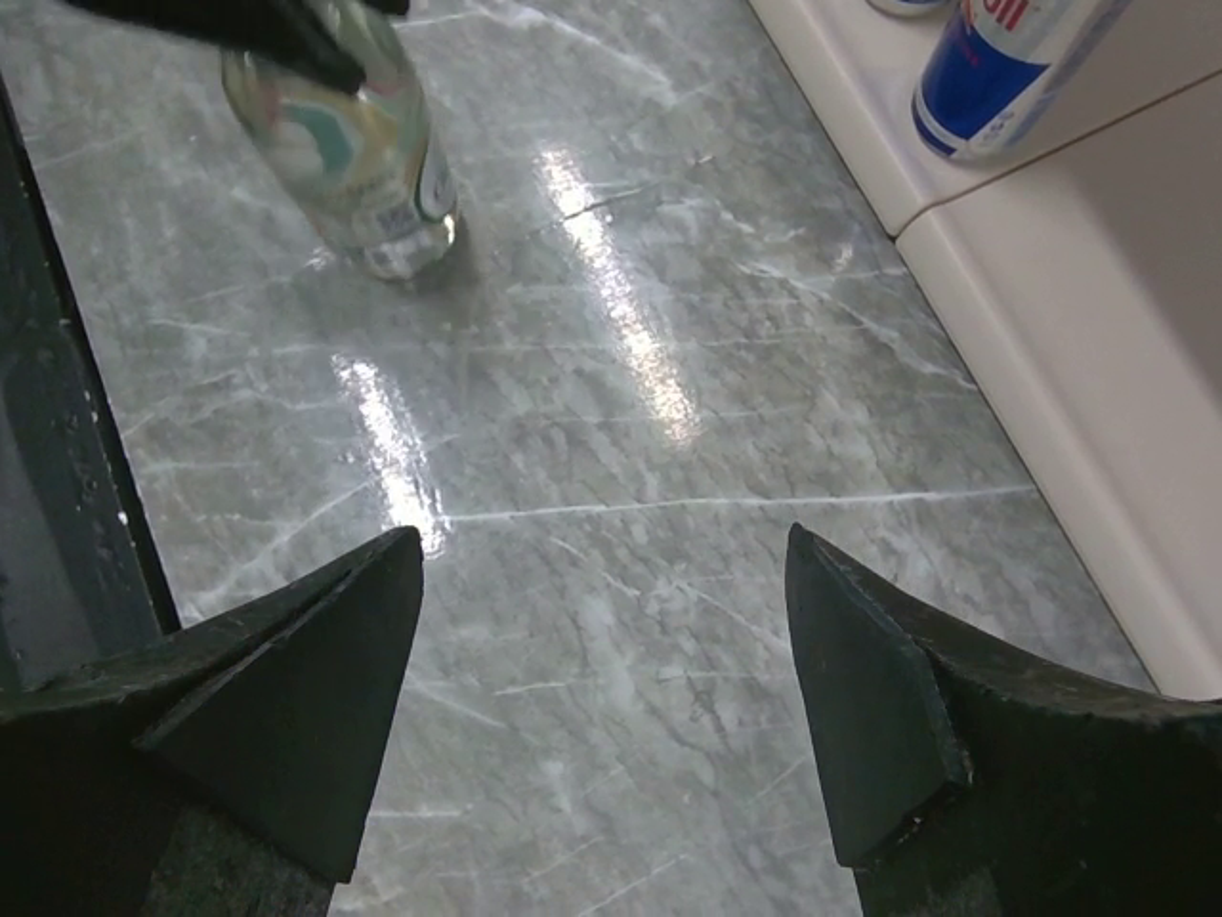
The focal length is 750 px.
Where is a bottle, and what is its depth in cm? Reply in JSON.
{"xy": [358, 161], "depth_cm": 26.1}
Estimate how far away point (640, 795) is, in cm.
31.5
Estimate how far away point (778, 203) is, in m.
0.36
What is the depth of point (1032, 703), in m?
0.06
